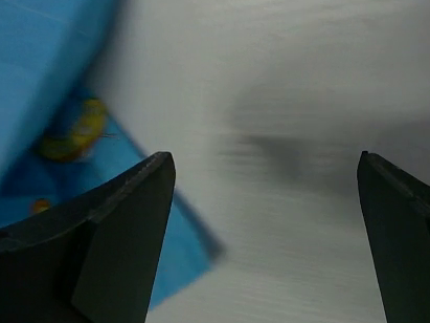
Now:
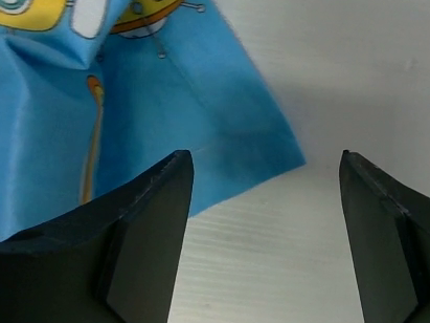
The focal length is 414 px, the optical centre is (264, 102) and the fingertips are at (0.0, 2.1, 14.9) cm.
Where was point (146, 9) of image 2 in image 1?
[77, 143]
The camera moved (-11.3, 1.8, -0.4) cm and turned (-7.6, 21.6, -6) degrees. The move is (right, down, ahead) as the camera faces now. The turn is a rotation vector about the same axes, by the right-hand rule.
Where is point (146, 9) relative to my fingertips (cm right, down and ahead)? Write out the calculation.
Match in image 1: (77, 143)
Lens distortion: small
Corrected for the turn = (77, 143) rotated by (7.6, -21.6, 6) degrees = (-164, 56)
Parallax in x = -164 − 146 = -310 px
Pixels from centre = -164 − 264 = -428 px
Depth = (focal length × move right − pixels from centre × move ahead) ÷ parallax = (414 × (-11.3) − (-428) × (-0.4)) ÷ (-310) = (-4678.2 − 171.2) ÷ (-310) = -4849.4 ÷ (-310) = 15.6 cm
Right of the camera = (x − centre x) × depth ÷ focal length = (146 − 264) × 15.6 ÷ 414 = -4.4 cm
Down from the camera = (y − centre y) × depth ÷ focal length = (9 − 102) × 15.6 ÷ 414 = -3.5 cm
Offset = (right, down, depth) − fingertips = (-4.4, -3.5, 15.6) − (0.0, 2.1, 14.9) = (-4.4, -5.6, 0.7) cm
Is that point where the fingertips would close? no
